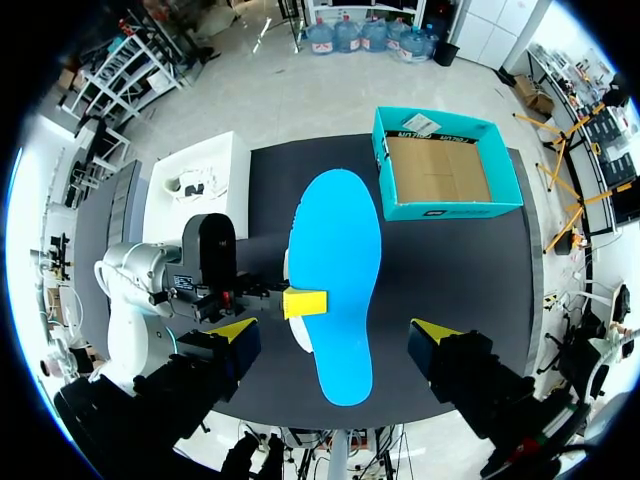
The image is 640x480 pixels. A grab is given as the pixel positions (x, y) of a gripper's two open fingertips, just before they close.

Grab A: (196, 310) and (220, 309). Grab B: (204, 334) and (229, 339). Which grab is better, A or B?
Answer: A

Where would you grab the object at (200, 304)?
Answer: [[203, 285], [215, 330]]

